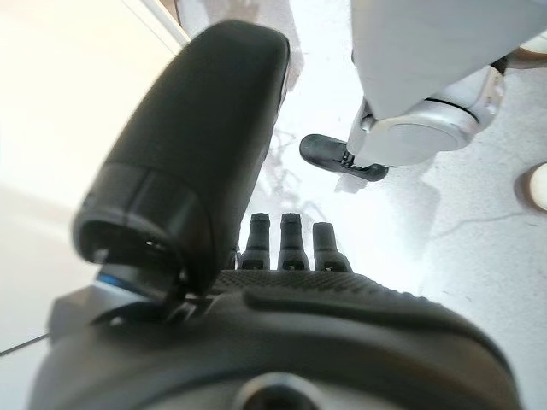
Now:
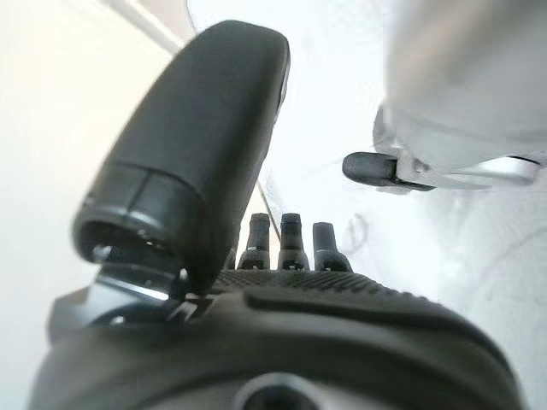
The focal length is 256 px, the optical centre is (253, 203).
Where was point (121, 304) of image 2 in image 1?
moved
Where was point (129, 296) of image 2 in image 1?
moved
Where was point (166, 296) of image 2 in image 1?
moved
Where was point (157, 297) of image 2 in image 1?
moved
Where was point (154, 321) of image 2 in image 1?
on the gripper
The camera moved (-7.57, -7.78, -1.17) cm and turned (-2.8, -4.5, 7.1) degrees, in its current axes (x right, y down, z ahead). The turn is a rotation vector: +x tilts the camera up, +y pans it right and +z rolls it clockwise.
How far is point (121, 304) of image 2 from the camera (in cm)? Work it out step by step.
In image 1: it moved, so can't triangulate
Depth ≈ 4.9 cm
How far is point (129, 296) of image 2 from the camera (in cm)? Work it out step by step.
In image 1: it moved, so can't triangulate
Depth ≈ 4.9 cm
